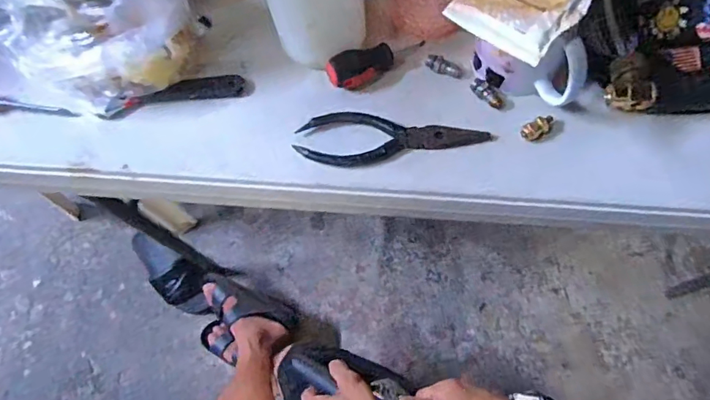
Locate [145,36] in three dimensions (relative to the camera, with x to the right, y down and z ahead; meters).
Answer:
(-0.176, -0.138, 0.414)

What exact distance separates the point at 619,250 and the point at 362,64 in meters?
0.906

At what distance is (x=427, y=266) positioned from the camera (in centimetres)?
110.3

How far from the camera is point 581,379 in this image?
39.05 inches

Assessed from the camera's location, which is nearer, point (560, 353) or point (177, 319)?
point (560, 353)

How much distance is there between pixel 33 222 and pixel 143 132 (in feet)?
3.258

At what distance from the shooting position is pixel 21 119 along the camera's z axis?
1.511 feet

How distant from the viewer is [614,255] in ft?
3.482

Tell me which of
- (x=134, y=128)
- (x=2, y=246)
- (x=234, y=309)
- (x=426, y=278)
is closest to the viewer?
(x=134, y=128)

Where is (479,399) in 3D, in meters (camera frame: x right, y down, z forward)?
(0.129, 0.206, 0.485)

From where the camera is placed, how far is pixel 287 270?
44.62 inches

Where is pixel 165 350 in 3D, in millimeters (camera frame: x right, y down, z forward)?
(-428, 341, 1106)

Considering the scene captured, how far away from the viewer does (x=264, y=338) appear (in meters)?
0.964

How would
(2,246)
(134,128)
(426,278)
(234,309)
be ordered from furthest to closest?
(2,246) > (426,278) > (234,309) > (134,128)

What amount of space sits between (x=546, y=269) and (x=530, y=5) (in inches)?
33.23

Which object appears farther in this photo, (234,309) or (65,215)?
(65,215)

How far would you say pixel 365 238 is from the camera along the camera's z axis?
1135mm

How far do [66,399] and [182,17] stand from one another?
101.3cm

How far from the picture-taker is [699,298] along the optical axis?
103.7cm

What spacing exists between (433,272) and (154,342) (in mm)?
657

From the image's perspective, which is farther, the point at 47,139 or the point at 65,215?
the point at 65,215

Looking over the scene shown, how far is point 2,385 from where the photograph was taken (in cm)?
111.3

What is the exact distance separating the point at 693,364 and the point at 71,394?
4.483 ft
